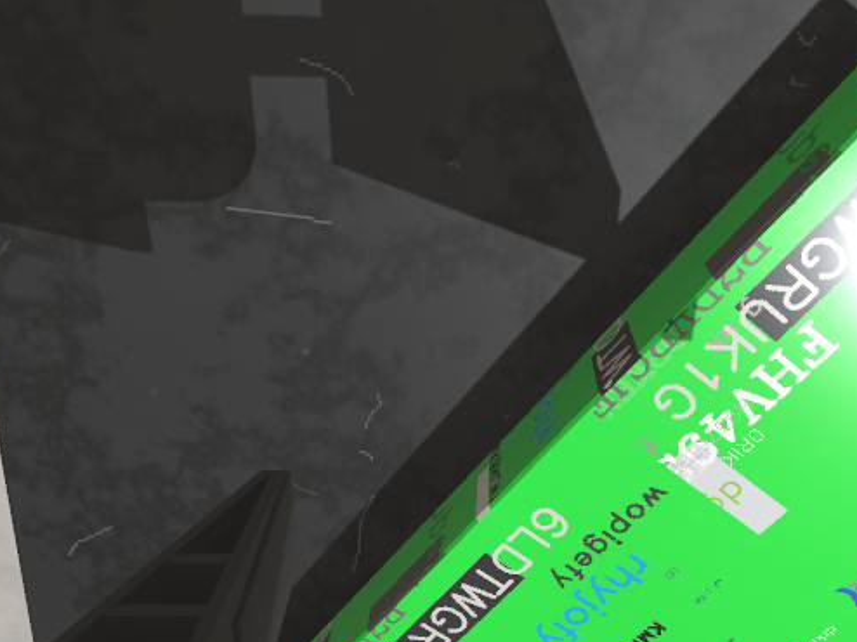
If the hand keeps moving straight where it points, how far until the fingertips are level with the box seen at (708,493), in metres? Round it.
Answer:
0.05 meters.
how much further forward from the fingertips to point (202,493)
(in metres) Round it.
Answer:
0.07 meters.
How far vertically does point (646,181) sit from the gripper's forward line, in the gripper's own frame, in metres? Round it.
Answer:
0.03 meters up.
Tell me the gap between the fingertips and point (850,153). (in metres) Round it.
Answer:
0.08 meters.
distance left right from fingers to the box seen at (708,493), in metres? Round it.
Answer:
0.03 meters right.
Point (202,493) sideways from the fingers: how far, in metres? Round it.
Answer:
0.08 meters left.
